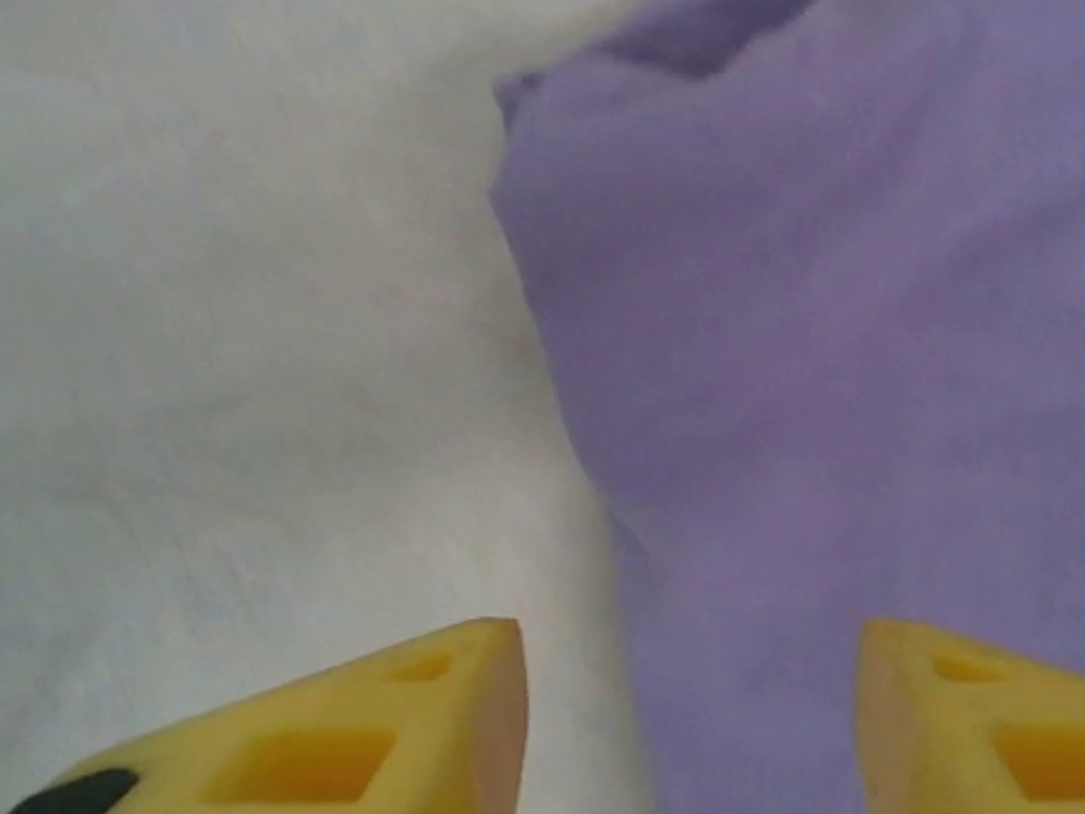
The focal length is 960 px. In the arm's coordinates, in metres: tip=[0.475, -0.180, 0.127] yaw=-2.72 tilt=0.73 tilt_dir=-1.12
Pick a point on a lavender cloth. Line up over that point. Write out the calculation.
Lavender cloth: at (1008, 293)
Going straight down, the gripper lands at: (704, 624)
Gap right in the picture ≈ 0.065 m
Gap up in the picture ≈ 0.066 m
Picture right, in the arm's axes = (cos(yaw), sin(yaw)) = (cos(-2.72), sin(-2.72)) = (-0.912, -0.409)
Picture up, in the arm's axes = (-sin(yaw), cos(yaw)) = (0.409, -0.912)
Move = gap right × picture right + gap up × picture up = 0.065 × (-0.912, -0.409) + 0.066 × (0.409, -0.912) = (-0.032, -0.087) m
Target = tip + move = (0.475, -0.180) + (-0.032, -0.087) = (0.443, -0.267) m
Length of the move = √((-0.032)² + (-0.087)²) = 0.093 m
Lined up before moving (within 0.02 m)? 0.093 ≥ 0.02, so no
